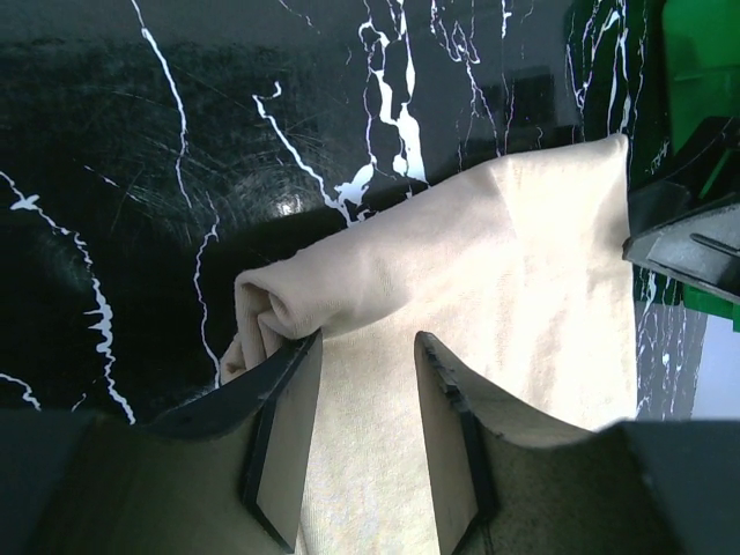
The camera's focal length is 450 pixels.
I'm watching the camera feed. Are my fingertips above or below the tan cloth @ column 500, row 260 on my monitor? Below.
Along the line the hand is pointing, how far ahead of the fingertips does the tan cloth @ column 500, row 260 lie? About 0.052 meters.
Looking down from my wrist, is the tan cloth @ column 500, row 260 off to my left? no
